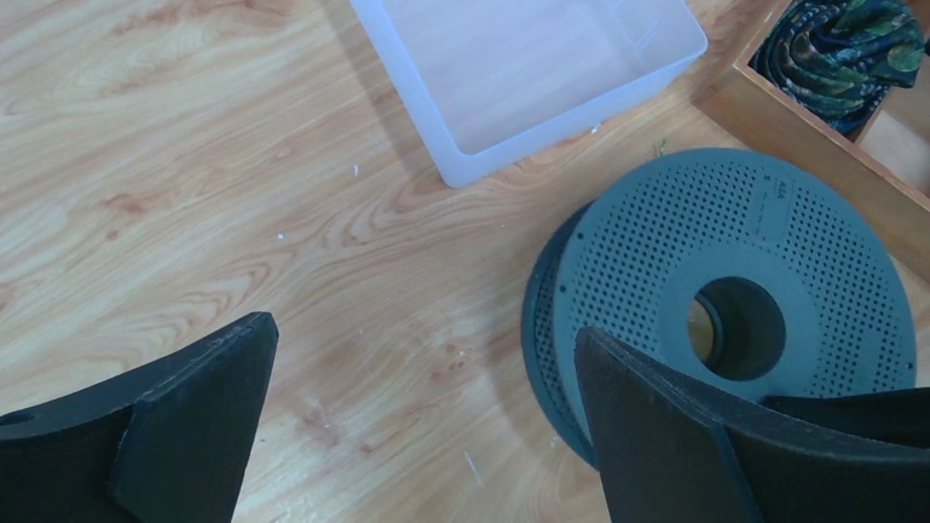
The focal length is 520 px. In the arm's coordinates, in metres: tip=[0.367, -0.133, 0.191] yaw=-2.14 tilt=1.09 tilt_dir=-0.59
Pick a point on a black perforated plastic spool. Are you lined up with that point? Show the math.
Black perforated plastic spool: pixel (714, 214)
Going straight down, the gripper lands at: (412, 357)
Offset right in the picture ≈ 0.160 m
Offset up in the picture ≈ 0.076 m
Picture right, in the arm's axes = (cos(yaw), sin(yaw)) = (cos(-2.14), sin(-2.14)) = (-0.539, -0.842)
Picture up, in the arm's axes = (-sin(yaw), cos(yaw)) = (0.842, -0.539)
Move = offset right × picture right + offset up × picture up = 0.160 × (-0.539, -0.842) + 0.076 × (0.842, -0.539) = (-0.022, -0.176) m
Target = tip + move = (0.367, -0.133) + (-0.022, -0.176) = (0.345, -0.309) m
Distance to move = √((-0.022)² + (-0.176)²) = 0.177 m
Lined up (within 0.02 m)? 0.177 ≥ 0.02, so no
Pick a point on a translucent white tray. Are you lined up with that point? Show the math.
Translucent white tray: pixel (525, 51)
Going straight down, the gripper lands at: (412, 357)
Offset right in the picture ≈ 0.073 m
Offset up in the picture ≈ 0.211 m
Picture right, in the arm's axes = (cos(yaw), sin(yaw)) = (cos(-2.14), sin(-2.14)) = (-0.539, -0.842)
Picture up, in the arm's axes = (-sin(yaw), cos(yaw)) = (0.842, -0.539)
Move = offset right × picture right + offset up × picture up = 0.073 × (-0.539, -0.842) + 0.211 × (0.842, -0.539) = (0.138, -0.175) m
Target = tip + move = (0.367, -0.133) + (0.138, -0.175) = (0.505, -0.308) m
Distance to move = √(0.138² + (-0.175)²) = 0.223 m
Lined up (within 0.02 m)? 0.223 ≥ 0.02, so no
